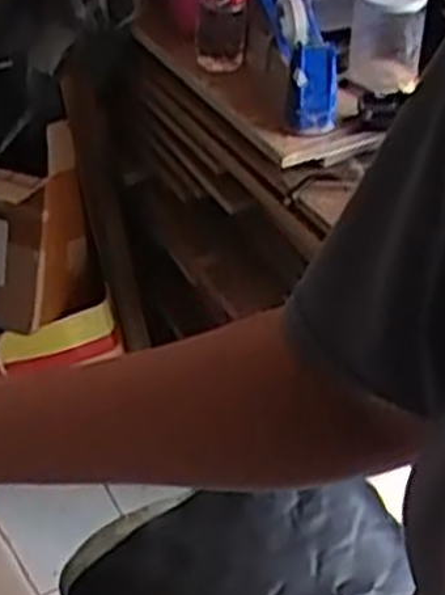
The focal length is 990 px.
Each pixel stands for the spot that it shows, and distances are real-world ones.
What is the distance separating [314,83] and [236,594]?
0.547m

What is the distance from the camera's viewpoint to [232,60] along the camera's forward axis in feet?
3.963

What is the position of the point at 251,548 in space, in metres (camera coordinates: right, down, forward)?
(0.030, 0.257, 1.009)

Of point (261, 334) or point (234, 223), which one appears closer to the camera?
point (261, 334)

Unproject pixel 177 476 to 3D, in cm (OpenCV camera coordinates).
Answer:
(-2.5, 9.8, 54.1)

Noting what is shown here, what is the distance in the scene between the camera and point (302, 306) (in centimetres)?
44.4

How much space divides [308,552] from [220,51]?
594 millimetres

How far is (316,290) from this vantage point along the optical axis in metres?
0.430

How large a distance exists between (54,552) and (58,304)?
47.2 cm

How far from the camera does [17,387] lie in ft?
1.799

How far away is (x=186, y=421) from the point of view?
1.751 feet

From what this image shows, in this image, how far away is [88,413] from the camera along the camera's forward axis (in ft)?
1.781

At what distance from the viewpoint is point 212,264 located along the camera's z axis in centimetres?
138.1

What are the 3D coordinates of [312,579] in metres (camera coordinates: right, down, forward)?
(0.090, 0.283, 0.989)

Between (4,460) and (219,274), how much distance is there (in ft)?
2.845

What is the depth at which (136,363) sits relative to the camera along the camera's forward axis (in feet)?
1.781

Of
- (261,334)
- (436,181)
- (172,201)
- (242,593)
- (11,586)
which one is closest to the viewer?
(436,181)

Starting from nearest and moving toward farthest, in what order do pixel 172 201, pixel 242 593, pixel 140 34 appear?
pixel 242 593 → pixel 140 34 → pixel 172 201

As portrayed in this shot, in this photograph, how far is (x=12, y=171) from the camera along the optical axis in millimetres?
1270

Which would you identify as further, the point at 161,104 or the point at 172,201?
the point at 172,201

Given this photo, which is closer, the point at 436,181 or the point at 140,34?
the point at 436,181

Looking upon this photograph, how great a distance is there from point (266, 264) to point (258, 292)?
5.7 centimetres

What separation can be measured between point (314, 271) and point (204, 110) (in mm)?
785
